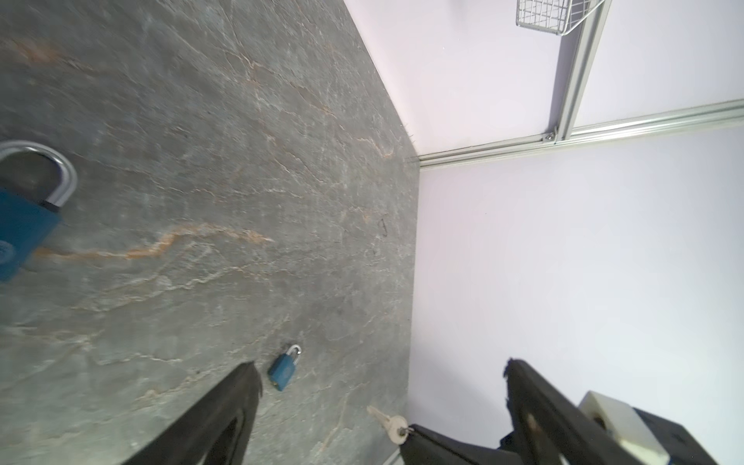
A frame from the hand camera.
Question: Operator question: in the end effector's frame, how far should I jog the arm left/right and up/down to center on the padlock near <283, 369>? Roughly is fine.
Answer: 10 cm to the left / 16 cm down

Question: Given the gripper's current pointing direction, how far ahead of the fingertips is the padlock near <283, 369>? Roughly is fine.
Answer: About 12 cm

